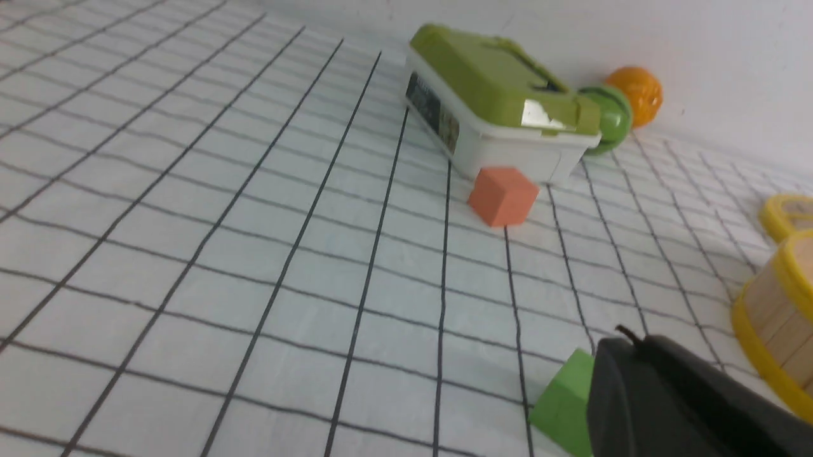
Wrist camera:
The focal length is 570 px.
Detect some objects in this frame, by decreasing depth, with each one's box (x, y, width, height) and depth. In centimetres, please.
- orange round object: [605, 67, 57, 61]; 68.7 cm
- green round object: [579, 86, 54, 69]; 58.2 cm
- yellow plastic object: [759, 194, 54, 49]; 58.2 cm
- orange block: [468, 168, 71, 59]; 42.4 cm
- yellow wooden container: [732, 230, 81, 193]; 38.7 cm
- green block: [528, 349, 66, 108]; 27.9 cm

